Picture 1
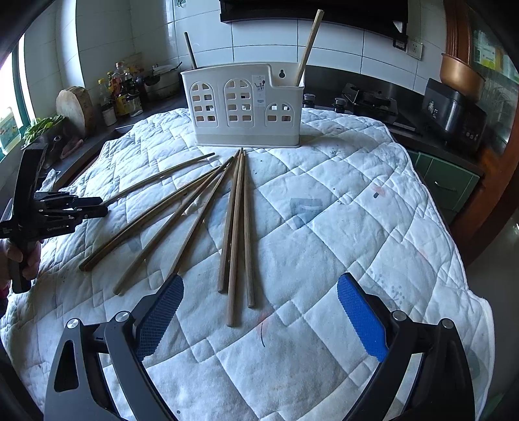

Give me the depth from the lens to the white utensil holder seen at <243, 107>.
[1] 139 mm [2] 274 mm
[2]
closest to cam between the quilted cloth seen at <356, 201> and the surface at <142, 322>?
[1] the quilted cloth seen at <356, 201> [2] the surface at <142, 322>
[2]
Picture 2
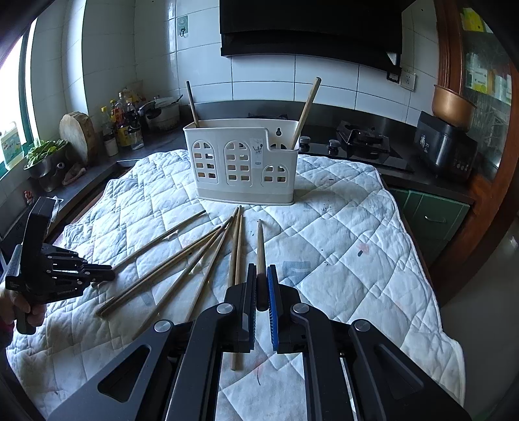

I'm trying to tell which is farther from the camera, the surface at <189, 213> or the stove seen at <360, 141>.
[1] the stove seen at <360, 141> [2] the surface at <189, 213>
[1]
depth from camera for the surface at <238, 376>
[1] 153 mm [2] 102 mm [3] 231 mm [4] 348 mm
[1]
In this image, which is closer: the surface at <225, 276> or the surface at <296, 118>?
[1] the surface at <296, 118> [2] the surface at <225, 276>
[2]
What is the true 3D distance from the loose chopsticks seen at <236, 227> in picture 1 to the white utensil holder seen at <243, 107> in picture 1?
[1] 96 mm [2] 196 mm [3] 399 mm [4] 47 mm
[2]
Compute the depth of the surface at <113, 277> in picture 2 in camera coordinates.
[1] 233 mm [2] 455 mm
[1]
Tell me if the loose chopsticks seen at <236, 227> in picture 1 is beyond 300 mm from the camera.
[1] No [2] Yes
[1]
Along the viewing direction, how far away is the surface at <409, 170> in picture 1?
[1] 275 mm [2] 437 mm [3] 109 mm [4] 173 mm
[1]
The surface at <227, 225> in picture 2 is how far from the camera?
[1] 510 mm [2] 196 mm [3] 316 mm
[3]
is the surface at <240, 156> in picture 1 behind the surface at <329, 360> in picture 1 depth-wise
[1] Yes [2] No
[1]
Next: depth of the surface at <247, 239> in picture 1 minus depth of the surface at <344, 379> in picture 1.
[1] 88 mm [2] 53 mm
[1]
